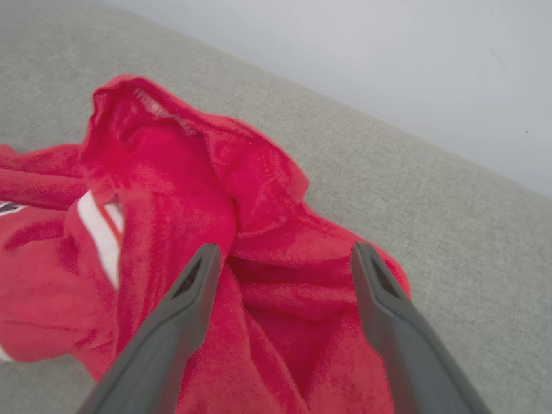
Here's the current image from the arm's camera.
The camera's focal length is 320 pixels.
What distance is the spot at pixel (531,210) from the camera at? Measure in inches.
10.7 in

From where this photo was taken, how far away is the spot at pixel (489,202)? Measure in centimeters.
26.5 cm

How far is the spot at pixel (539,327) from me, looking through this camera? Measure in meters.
0.206 m

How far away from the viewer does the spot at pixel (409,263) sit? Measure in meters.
0.222 m

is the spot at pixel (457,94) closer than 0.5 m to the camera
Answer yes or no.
yes

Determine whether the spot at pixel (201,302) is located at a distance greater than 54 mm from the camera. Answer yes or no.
yes

